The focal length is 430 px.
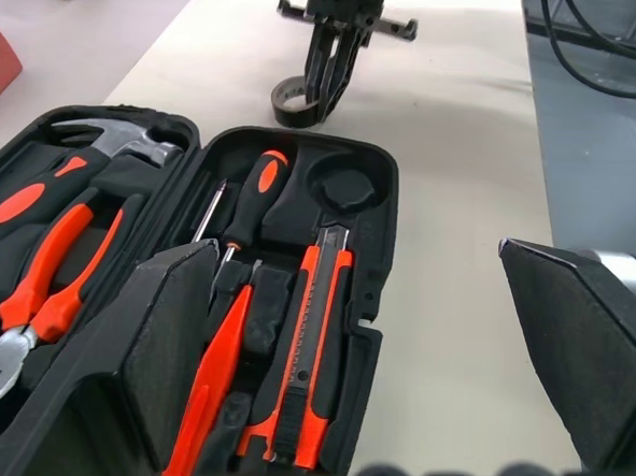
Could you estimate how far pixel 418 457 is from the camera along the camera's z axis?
21.1 cm

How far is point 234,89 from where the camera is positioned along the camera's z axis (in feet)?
1.312

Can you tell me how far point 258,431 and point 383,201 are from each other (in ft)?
0.524

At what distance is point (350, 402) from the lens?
0.207 meters

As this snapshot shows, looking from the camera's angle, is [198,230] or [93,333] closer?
[93,333]

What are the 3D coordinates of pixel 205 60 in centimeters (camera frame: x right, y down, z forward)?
(-11.7, -18.3, 43.4)

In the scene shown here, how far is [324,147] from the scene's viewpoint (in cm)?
31.1

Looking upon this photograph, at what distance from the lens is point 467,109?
1.222 ft

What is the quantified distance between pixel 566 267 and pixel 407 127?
11.94 inches

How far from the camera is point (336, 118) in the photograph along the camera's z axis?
368mm

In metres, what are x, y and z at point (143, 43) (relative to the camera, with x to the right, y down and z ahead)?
(-0.192, -0.215, 0.461)

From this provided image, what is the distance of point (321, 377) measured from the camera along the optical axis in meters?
0.214

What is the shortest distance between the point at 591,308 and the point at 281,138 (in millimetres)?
275

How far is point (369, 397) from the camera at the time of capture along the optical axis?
0.753ft

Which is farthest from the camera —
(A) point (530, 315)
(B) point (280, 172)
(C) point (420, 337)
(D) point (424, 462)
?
(B) point (280, 172)

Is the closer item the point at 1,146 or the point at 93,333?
the point at 93,333

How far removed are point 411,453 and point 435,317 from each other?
7.8 cm

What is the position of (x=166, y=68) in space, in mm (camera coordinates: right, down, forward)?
(-154, -173, 428)

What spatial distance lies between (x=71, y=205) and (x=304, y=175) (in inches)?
6.11

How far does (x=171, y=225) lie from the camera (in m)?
0.271

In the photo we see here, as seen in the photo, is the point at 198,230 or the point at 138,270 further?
the point at 198,230

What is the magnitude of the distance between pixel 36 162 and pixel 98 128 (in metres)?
0.051

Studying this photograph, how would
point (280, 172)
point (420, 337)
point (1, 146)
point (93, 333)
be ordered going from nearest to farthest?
1. point (93, 333)
2. point (420, 337)
3. point (280, 172)
4. point (1, 146)
